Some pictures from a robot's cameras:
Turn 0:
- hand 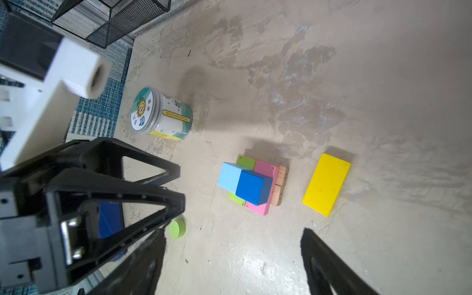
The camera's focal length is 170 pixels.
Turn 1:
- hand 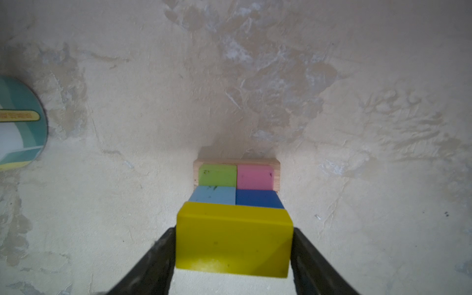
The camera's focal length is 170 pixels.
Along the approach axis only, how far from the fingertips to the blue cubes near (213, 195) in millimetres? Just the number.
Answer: 24
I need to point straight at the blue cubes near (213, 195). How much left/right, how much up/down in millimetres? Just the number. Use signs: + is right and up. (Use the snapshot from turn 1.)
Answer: (-12, +9)
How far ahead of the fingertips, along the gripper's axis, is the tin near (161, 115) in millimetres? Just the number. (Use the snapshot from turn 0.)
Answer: 225
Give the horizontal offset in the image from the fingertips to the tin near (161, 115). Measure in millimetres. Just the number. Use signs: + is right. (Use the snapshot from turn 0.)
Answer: -124
